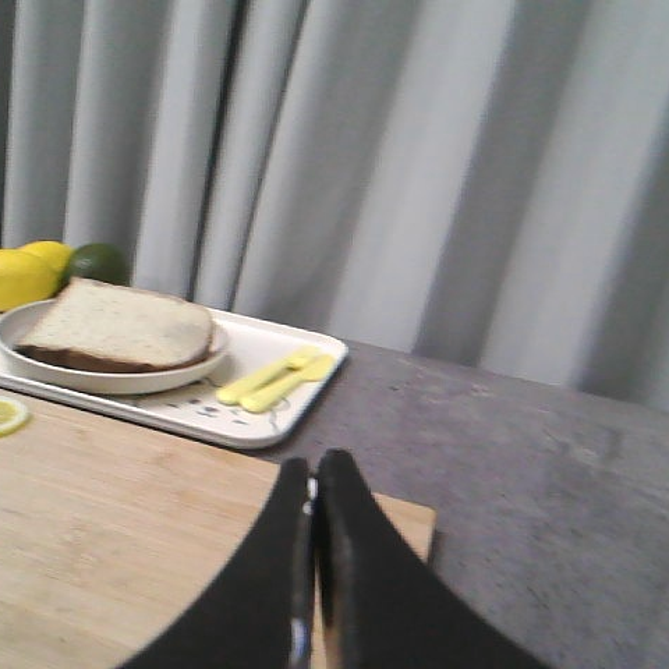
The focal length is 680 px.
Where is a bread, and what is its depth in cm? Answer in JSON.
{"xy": [99, 326], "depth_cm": 55.9}
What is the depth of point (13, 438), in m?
0.434
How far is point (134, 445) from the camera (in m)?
0.448
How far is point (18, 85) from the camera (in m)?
0.816
